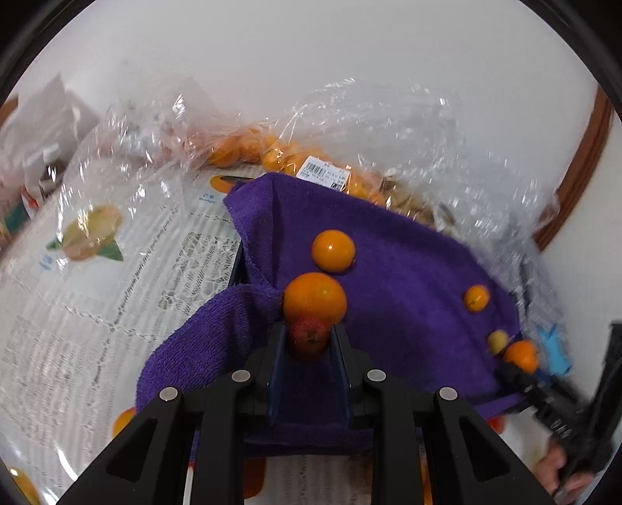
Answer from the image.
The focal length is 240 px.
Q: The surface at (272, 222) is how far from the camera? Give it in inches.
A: 7.0
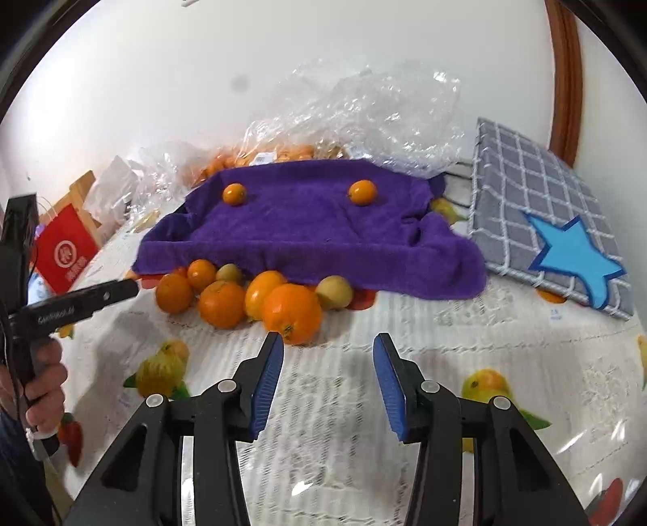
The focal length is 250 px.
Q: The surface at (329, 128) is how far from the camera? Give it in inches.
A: 15.7
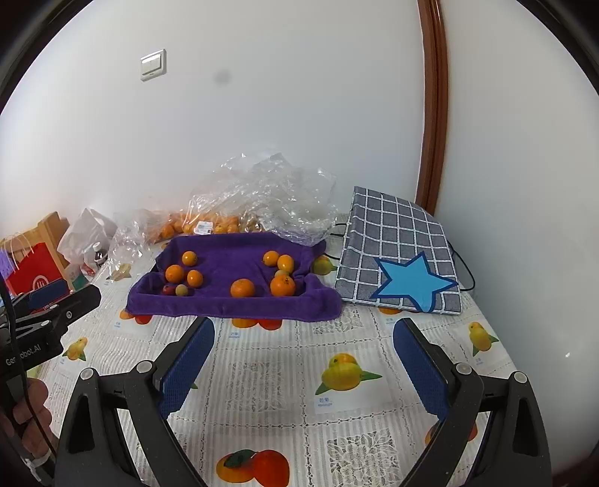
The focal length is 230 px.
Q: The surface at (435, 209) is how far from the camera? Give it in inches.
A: 25.0
